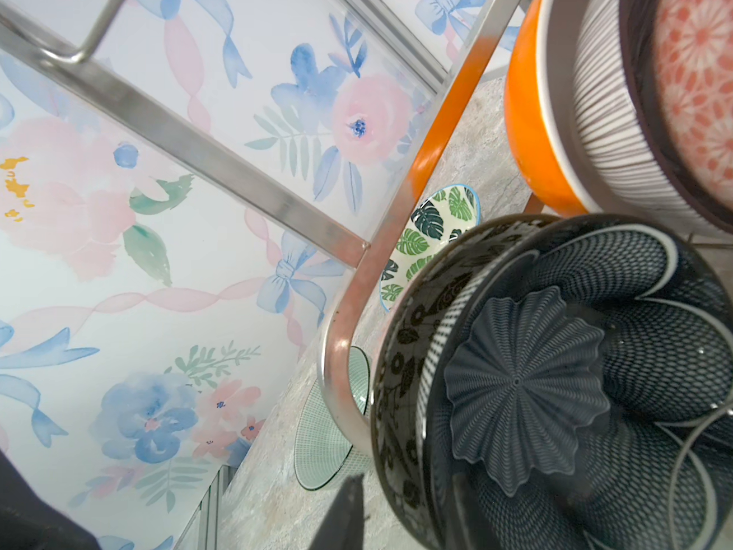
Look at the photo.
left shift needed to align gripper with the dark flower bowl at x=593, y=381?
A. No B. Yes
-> A
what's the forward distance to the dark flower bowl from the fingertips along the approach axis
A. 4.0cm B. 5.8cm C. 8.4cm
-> B
